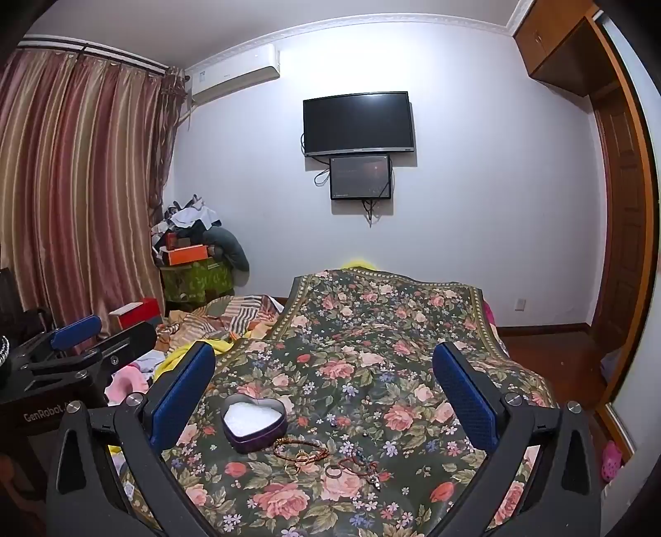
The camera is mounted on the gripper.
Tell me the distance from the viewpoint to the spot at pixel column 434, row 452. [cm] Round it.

approximately 23 cm

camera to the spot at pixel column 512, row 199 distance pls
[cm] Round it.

approximately 133 cm

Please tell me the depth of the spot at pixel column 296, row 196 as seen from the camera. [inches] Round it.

approximately 69 in

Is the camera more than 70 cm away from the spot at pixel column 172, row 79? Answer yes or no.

yes

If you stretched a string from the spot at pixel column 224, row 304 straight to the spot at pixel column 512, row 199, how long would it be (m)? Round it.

approximately 1.94 m

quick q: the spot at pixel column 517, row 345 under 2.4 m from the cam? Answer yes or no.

yes

